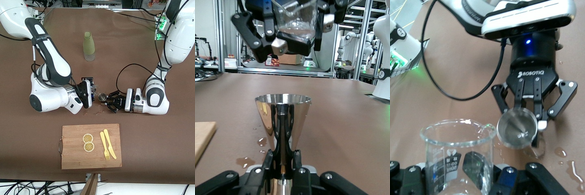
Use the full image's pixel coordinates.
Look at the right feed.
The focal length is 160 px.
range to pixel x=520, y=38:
25.5 cm
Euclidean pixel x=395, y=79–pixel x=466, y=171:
77.2 cm
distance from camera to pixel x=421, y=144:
44.6 cm
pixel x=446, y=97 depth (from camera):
50.2 cm
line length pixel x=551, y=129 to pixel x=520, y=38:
18.3 cm
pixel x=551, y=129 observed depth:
31.5 cm
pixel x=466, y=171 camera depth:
10.7 cm
